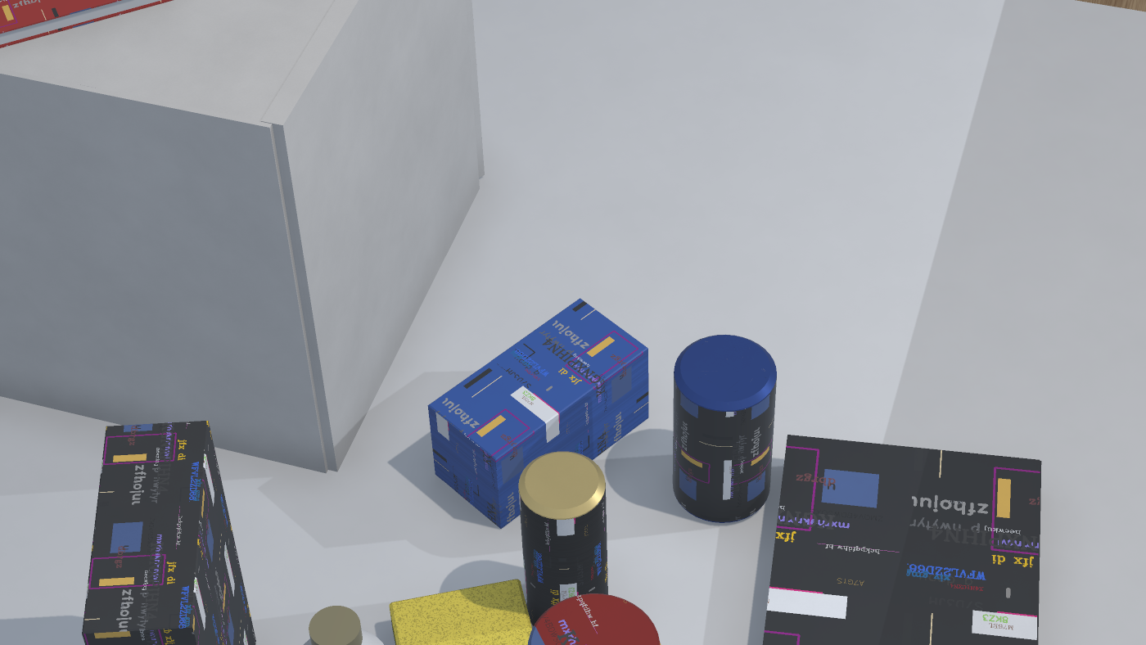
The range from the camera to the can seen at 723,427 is 1.45 metres.
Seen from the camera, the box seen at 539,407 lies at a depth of 1.50 metres.
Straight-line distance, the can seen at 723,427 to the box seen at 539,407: 0.13 metres.
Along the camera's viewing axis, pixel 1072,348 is 1.62 metres out.
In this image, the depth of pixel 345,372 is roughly 1.54 metres.
